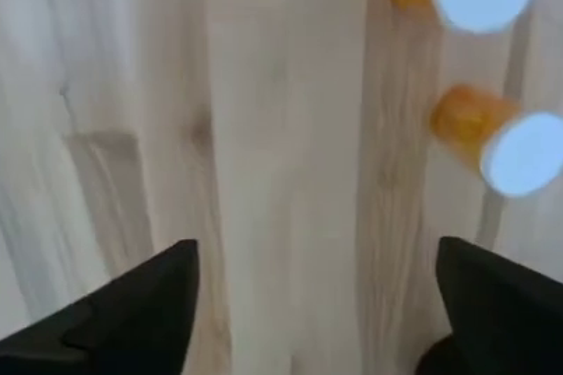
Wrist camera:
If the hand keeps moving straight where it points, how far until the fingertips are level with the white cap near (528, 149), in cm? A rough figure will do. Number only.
11
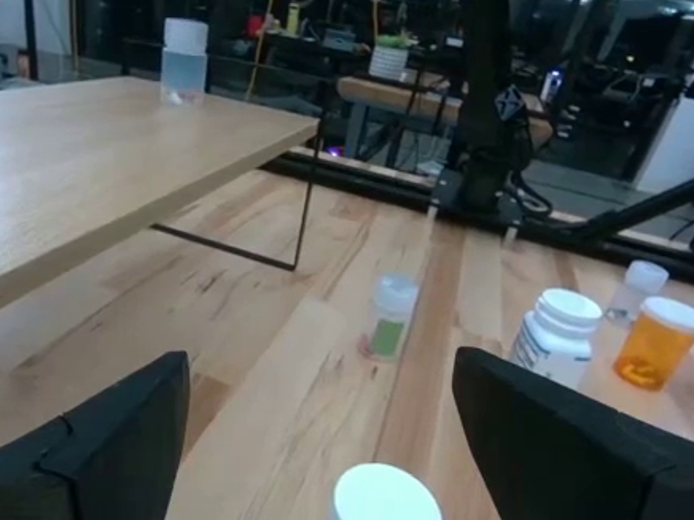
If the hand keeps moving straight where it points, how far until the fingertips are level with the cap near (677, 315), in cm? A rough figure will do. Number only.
27
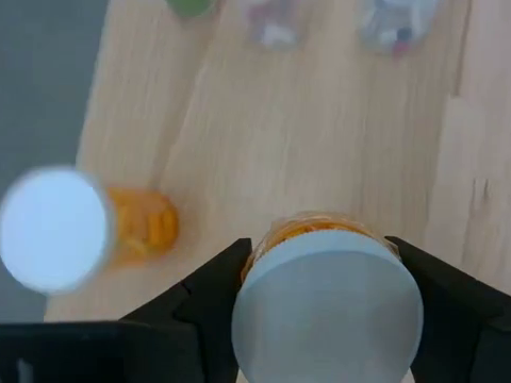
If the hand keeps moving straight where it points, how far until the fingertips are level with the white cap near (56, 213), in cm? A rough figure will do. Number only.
2
